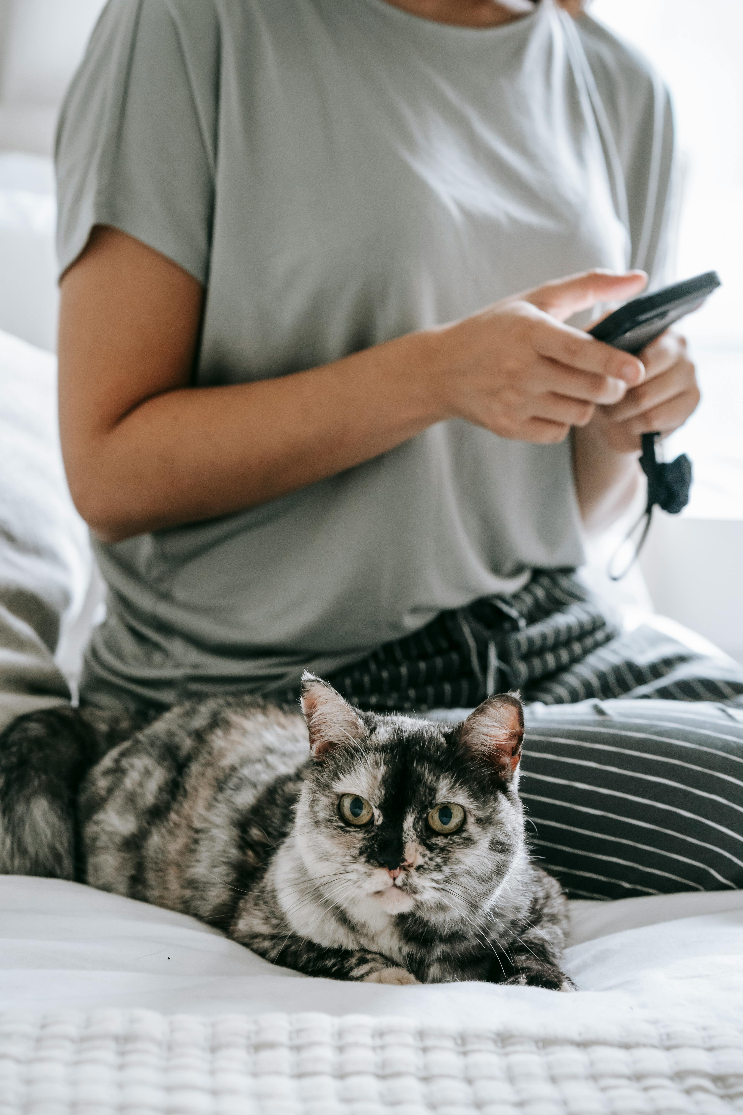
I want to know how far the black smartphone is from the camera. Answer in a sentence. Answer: It's roughly 788 mm from the lens.
